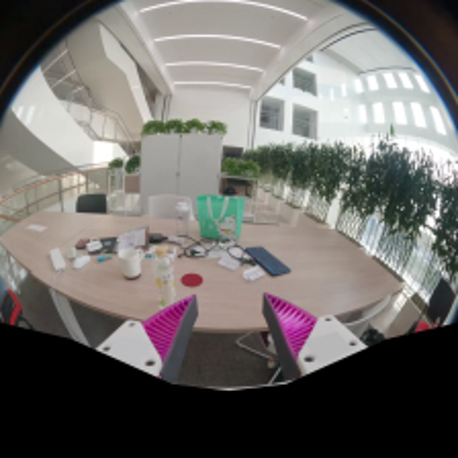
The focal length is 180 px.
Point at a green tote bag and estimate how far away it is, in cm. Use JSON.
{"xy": [221, 215], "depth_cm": 100.1}
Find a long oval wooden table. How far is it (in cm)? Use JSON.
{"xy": [307, 250], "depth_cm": 101.4}
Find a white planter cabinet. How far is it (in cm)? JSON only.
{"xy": [180, 164], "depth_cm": 306.3}
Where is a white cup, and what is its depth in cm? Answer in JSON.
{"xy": [133, 260], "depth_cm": 58.9}
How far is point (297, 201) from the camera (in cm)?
386.0
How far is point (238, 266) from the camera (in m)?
0.782
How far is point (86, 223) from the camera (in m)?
1.058
